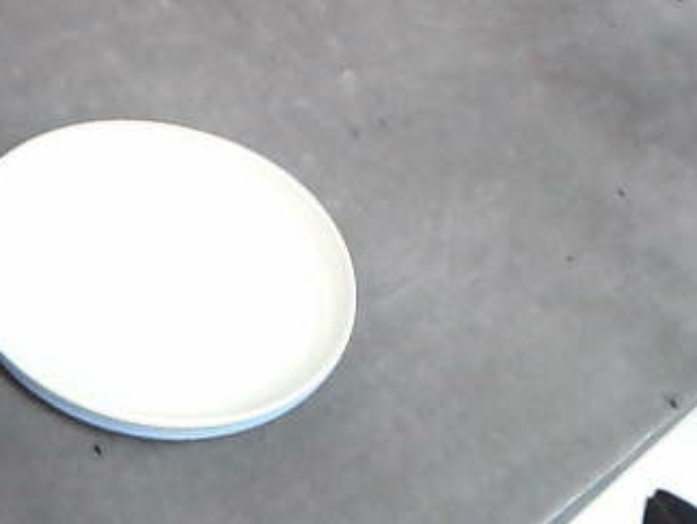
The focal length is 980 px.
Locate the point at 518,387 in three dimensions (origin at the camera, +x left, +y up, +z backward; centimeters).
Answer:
(-9.3, -6.9, -54.5)

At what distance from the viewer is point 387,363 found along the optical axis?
1.737 ft

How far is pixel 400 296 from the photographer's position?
22.05 inches

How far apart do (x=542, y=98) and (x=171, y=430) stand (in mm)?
388

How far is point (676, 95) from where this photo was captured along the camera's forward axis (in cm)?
75.6

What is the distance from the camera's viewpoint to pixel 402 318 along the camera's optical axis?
0.55 m

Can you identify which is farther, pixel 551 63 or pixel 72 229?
pixel 551 63

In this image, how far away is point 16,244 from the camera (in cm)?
49.5

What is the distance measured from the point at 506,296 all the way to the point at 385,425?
0.12 meters

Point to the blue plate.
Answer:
(85, 408)

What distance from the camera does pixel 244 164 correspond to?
568mm

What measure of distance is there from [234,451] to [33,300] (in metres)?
0.13

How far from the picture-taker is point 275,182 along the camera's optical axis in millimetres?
567

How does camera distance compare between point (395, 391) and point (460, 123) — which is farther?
point (460, 123)

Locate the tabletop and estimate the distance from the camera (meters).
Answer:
(549, 93), 0.716 meters

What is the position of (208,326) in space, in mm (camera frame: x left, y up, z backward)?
(73, -34, -503)

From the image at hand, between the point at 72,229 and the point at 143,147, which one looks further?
the point at 143,147

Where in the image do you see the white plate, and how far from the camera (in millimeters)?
(156,272), 515 millimeters

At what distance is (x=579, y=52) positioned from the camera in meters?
0.76

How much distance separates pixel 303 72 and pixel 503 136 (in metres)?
0.14
